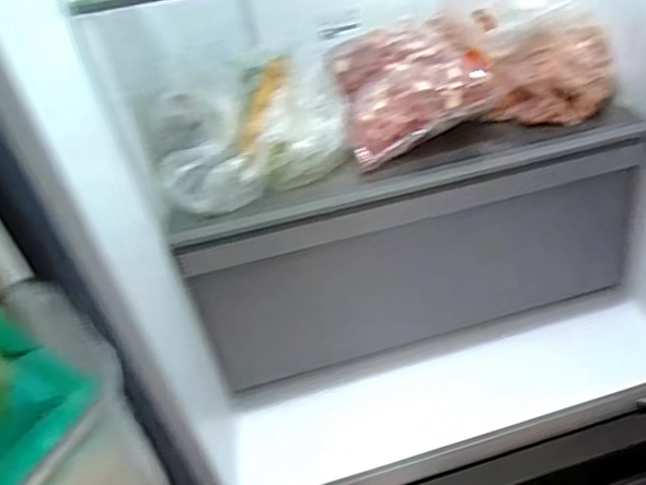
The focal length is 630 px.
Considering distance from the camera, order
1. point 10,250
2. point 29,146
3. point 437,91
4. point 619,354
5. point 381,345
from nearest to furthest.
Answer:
1. point 10,250
2. point 29,146
3. point 437,91
4. point 619,354
5. point 381,345

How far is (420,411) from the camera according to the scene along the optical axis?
78.4cm

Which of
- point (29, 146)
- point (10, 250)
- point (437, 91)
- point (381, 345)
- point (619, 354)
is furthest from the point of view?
point (381, 345)

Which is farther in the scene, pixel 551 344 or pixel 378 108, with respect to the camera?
pixel 551 344

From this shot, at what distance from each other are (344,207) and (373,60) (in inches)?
6.63

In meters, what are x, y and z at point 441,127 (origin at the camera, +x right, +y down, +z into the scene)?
(0.123, -0.118, 0.640)

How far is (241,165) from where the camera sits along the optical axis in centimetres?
60.3

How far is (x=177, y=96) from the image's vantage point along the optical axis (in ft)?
2.15

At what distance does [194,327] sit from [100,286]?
0.723 feet

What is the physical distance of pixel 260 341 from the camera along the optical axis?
2.420ft

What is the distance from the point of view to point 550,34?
0.68 m

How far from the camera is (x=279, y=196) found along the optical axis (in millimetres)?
646

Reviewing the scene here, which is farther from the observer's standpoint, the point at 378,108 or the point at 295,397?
the point at 295,397

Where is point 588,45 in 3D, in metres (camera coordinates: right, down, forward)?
(0.300, -0.222, 0.689)

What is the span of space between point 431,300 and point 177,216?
36.6 centimetres

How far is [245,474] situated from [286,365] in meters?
0.13

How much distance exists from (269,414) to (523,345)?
0.34m

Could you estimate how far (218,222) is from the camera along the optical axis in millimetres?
625

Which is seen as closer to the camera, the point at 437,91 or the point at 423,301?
the point at 437,91

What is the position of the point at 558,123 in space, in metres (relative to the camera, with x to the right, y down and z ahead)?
(0.255, -0.129, 0.658)

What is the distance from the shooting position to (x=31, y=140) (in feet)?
1.22

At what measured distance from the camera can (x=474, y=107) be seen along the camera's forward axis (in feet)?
2.07

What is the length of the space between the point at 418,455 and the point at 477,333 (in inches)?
7.51
